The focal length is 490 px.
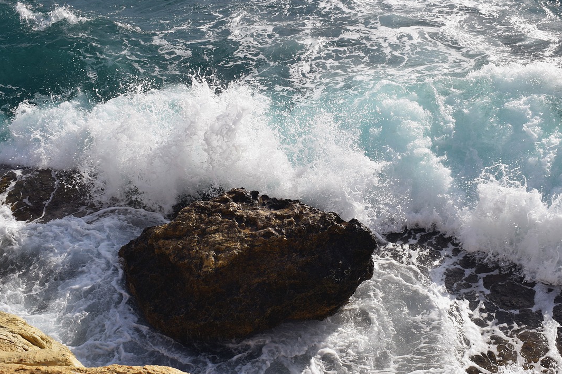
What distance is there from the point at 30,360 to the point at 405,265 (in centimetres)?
522

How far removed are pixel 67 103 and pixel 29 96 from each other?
1.28m

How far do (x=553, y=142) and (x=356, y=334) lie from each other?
18.5ft

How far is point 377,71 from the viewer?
11676 millimetres

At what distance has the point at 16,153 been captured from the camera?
33.9ft

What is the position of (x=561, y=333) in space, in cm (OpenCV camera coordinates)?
(369, 193, 633)

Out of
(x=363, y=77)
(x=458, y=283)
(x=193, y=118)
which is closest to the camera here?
(x=458, y=283)

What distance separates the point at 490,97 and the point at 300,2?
290 inches

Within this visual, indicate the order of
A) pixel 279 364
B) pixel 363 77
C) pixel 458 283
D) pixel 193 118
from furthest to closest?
pixel 363 77 → pixel 193 118 → pixel 458 283 → pixel 279 364

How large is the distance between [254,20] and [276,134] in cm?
585

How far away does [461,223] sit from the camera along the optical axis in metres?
8.16

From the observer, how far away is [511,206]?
26.3 ft

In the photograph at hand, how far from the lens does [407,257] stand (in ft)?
24.9

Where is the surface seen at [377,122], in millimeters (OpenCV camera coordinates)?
(1974, -1316, 10045)

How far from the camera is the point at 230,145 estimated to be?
9.12 m

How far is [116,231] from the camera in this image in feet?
26.7

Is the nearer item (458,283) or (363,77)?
(458,283)

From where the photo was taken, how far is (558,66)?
11.0 meters

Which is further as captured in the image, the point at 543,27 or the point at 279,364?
the point at 543,27

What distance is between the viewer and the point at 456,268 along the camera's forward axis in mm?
7424

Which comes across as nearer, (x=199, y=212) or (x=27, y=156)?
(x=199, y=212)

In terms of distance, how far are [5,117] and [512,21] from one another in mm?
12854

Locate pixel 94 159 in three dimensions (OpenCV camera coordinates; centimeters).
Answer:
(-366, -54, 974)
